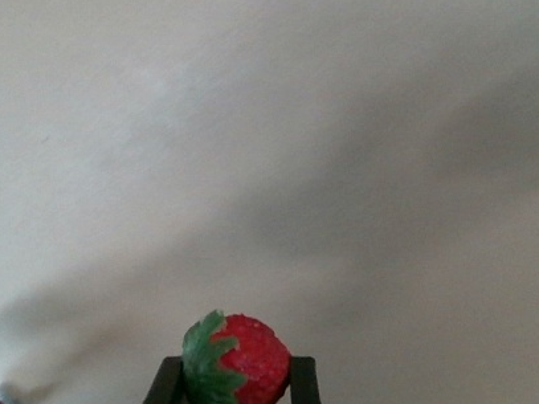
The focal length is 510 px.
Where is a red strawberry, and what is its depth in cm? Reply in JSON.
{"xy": [235, 356], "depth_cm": 13.9}
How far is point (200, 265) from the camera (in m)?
0.29
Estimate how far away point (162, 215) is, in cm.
28.0
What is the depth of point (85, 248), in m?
0.31
